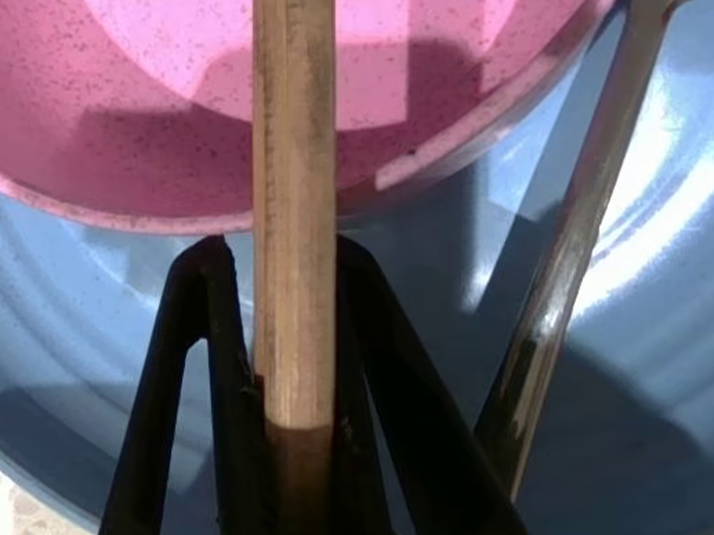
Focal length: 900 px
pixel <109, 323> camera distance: 6.4 in
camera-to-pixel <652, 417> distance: 5.7 in
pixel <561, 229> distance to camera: 5.5 in
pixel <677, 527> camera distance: 5.1 in
